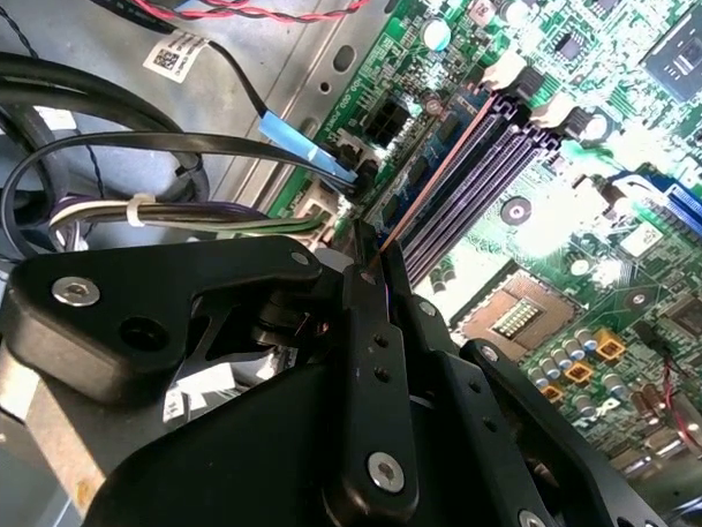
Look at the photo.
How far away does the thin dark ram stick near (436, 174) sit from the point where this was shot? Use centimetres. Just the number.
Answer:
16.3
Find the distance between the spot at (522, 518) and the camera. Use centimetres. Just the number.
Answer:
6.3
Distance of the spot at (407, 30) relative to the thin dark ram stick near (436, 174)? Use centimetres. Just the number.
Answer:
4.8
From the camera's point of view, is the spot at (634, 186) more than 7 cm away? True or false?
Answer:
true
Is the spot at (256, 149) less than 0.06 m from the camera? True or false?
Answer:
false
